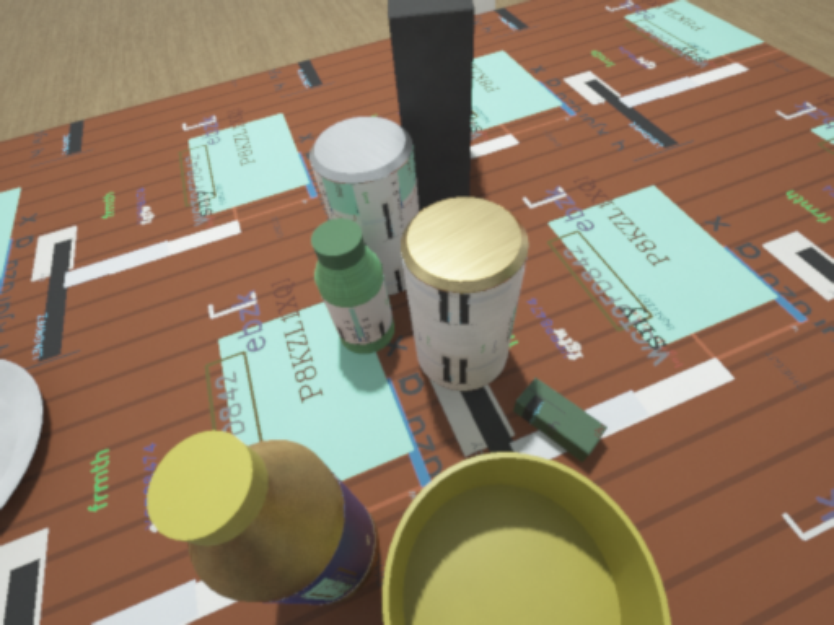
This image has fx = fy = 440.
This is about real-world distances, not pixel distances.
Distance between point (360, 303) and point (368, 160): 88 mm
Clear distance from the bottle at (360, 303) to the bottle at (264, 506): 101 mm
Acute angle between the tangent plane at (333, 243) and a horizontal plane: 0°
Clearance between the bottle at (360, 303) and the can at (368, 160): 8 mm
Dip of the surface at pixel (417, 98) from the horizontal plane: 90°
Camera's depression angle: 55°
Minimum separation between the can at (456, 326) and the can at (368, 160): 38 mm
